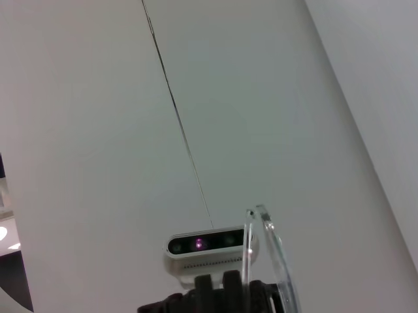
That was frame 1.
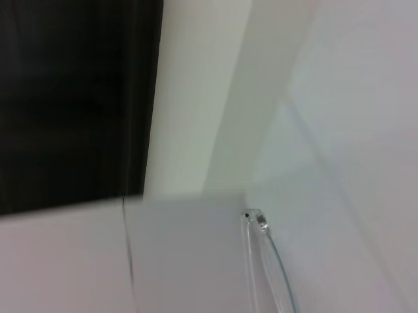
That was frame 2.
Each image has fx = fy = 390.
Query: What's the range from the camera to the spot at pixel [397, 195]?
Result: About 0.565 m
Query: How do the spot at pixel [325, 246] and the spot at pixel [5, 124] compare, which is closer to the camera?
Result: The spot at pixel [325, 246]
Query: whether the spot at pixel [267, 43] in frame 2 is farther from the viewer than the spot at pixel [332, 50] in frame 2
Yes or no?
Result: Yes
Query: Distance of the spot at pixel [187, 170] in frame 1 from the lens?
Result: About 0.803 m
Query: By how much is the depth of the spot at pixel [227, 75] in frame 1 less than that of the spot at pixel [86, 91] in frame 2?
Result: 2.029 m
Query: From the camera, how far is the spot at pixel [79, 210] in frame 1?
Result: About 0.796 m
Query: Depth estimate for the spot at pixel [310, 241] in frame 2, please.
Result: About 0.790 m
